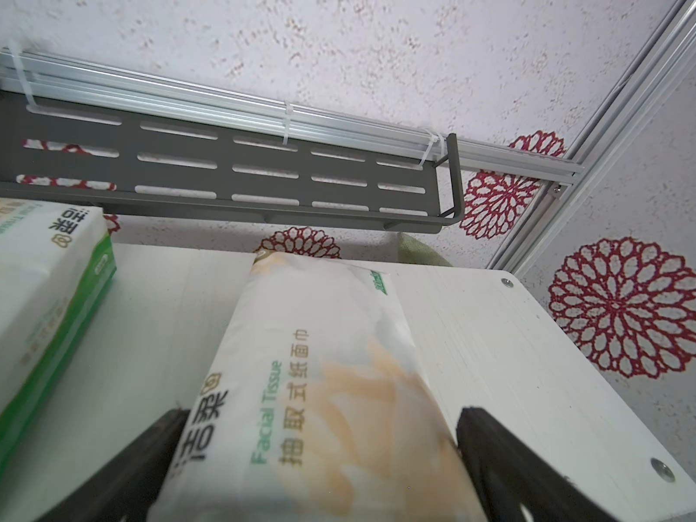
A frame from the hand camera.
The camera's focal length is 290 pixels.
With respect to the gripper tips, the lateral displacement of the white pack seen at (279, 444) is 1.2 centimetres left.
